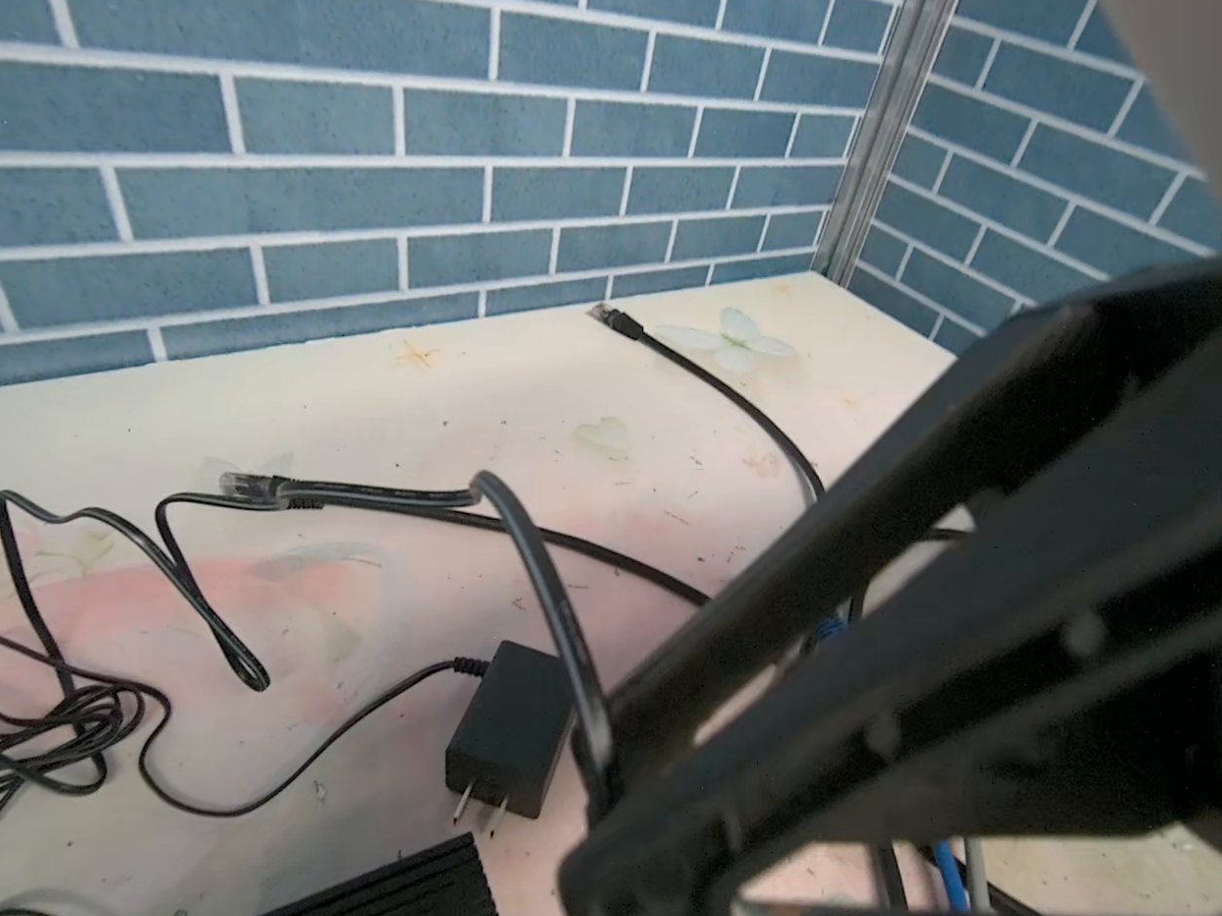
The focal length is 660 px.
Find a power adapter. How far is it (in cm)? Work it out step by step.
Position in the image: (510, 737)
Endpoints: (460, 723), (558, 757)
Size in pixels = √((558 − 460)² + (757 − 723)²) = 104 px
Actual size ≈ 3.6 cm
Distance from the camera = focal length × actual size ÷ size in pixels = 660 × 3.6 ÷ 104 = 22.8 cm
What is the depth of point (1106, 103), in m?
0.537
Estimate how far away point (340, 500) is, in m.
0.324
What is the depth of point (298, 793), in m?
0.227
